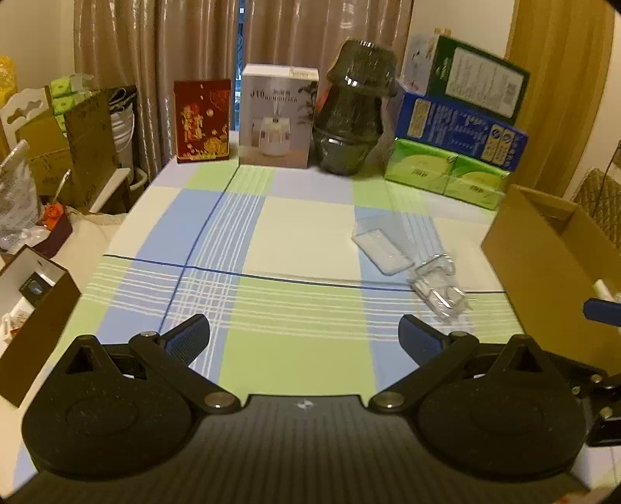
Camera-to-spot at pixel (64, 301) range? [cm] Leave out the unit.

46.7

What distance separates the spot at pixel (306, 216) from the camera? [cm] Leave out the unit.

43.6

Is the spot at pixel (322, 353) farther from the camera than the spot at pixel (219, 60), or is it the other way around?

spot at pixel (219, 60)

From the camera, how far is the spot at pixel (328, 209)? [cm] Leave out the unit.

45.9

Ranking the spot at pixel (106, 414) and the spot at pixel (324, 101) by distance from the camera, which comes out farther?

spot at pixel (324, 101)

